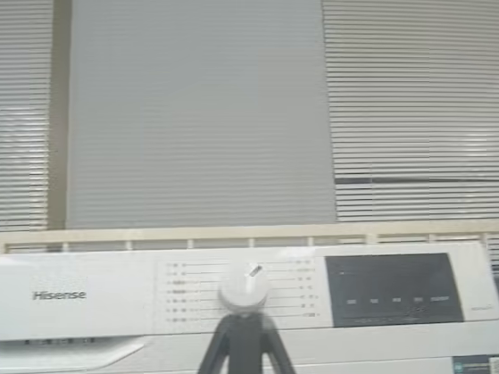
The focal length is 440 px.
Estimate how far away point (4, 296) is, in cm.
41.9
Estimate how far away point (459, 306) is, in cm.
46.4
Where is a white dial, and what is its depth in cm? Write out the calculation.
Pixel: (244, 289)
Endpoints: (220, 287), (269, 287)
Apparent span = 269 - 220 = 49 px
Actual span ~ 4.9 cm
Depth = focal length * actual span / apparent span = 440 * 4.9 / 49 = 44.0 cm
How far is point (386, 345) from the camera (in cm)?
44.8
